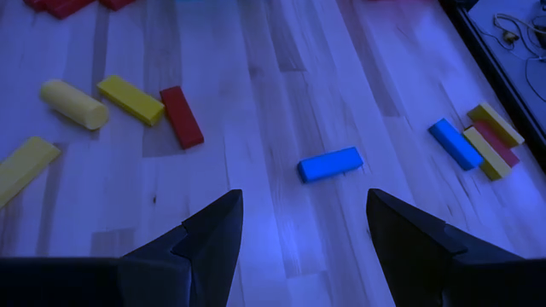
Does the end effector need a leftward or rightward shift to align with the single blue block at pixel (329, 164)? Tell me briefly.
I'd say right.

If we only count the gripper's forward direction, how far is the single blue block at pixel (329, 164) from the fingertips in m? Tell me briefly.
0.20 meters along the approach axis.

